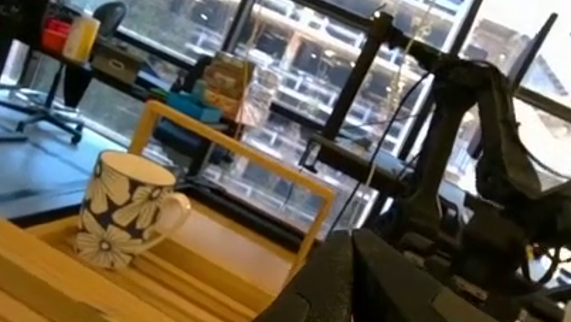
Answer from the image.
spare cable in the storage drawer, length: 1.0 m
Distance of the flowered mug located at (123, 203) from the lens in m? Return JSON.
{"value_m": 0.47}
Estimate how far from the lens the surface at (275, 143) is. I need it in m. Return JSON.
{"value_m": 3.38}
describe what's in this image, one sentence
A tilted view of a floral-patterned mug in a wooden tray with a raised handle, with a black robot arm to the right and an office with large windows behind.
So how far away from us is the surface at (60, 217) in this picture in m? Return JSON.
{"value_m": 0.51}
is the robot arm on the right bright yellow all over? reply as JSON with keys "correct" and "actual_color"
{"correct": false, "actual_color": "black"}
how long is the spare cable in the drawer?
1.0 m
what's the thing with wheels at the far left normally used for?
sitting at a desk
